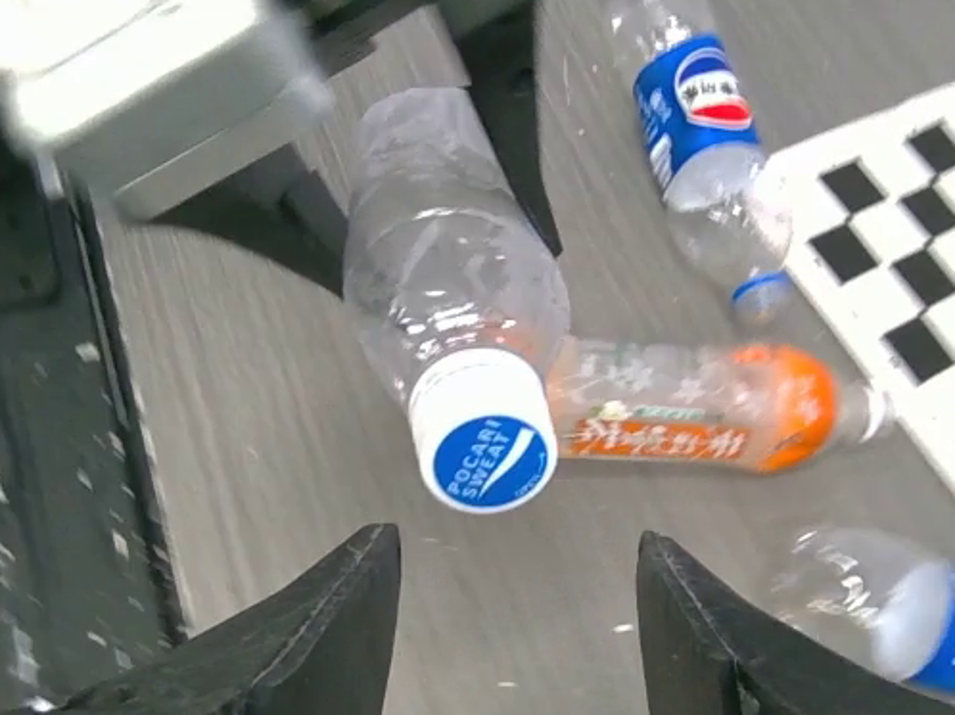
If the orange-labelled bottle seen at (743, 407) is dragged toward the blue-labelled bottle seen at (934, 623), which side of the orange-labelled bottle seen at (743, 407) trails, left or right?
Left
If a flash went off at the camera, which object would its light reach first, the orange-labelled bottle seen at (743, 407) or the white cap seen at (476, 407)?
The white cap
If this image were rotated 180 degrees, on which side of the blue-labelled bottle seen at (934, 623) would the orange-labelled bottle seen at (743, 407) be, left or right?
Right
If the photo is rotated 90 degrees clockwise, which ends up farther right: the white cap seen at (476, 407) or the blue-labelled bottle seen at (934, 623)?
The white cap
Towing the white cap seen at (476, 407) and the orange-labelled bottle seen at (743, 407) away from the lens together, is the white cap seen at (476, 407) the trailing one?
Yes
Taking image rows numbered from the top, is the row of the blue-labelled bottle seen at (934, 623) minus the row of the orange-labelled bottle seen at (743, 407) positive or negative?
Positive
